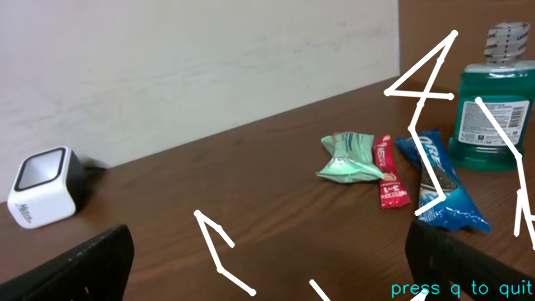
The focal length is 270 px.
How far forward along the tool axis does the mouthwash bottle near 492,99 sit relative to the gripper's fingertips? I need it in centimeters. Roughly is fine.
23 centimeters
